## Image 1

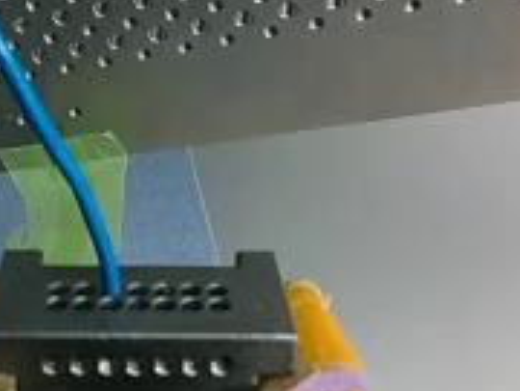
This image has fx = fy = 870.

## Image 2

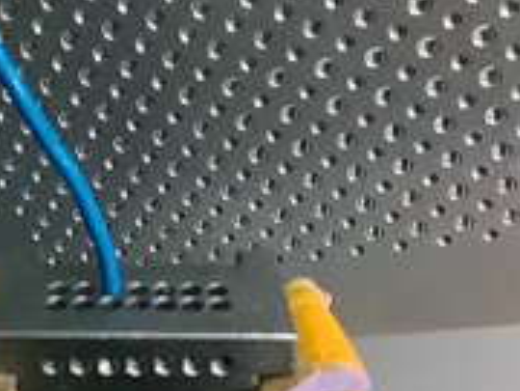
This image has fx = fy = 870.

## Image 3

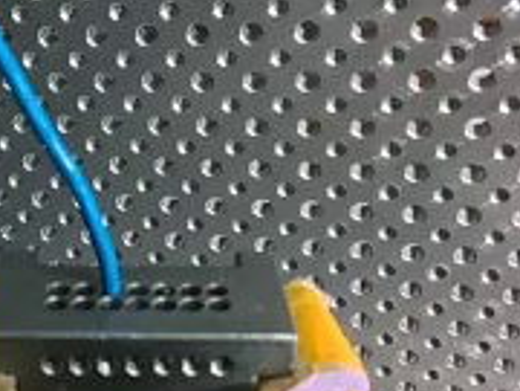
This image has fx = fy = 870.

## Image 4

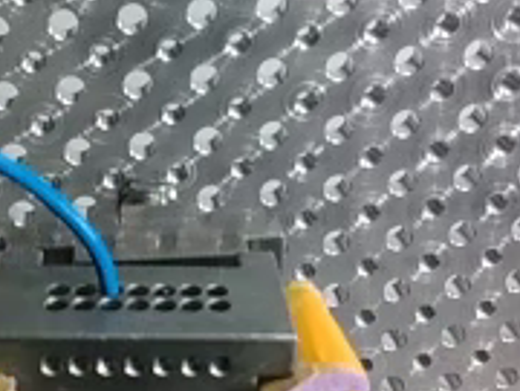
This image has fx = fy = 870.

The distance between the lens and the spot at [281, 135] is 269 millimeters.
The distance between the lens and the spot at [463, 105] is 276 millimeters.
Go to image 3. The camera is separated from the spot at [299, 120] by 331 millimeters.
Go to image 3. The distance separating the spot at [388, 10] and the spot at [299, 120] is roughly 53 millimeters.
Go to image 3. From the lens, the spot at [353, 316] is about 399 millimeters away.
